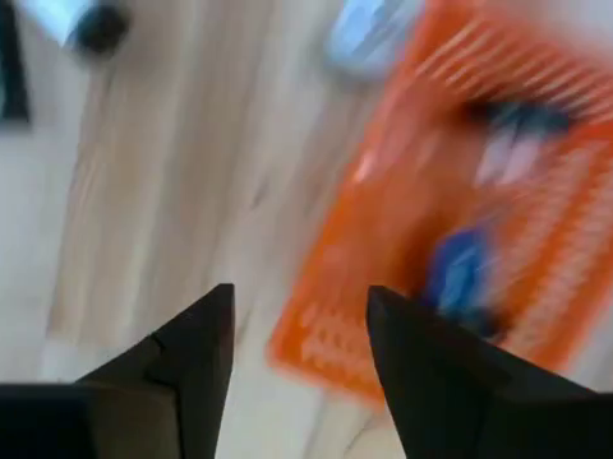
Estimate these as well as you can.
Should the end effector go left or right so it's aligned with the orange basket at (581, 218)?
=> Right, judging by the image.
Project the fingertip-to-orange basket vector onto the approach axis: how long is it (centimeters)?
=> 10 cm ahead.
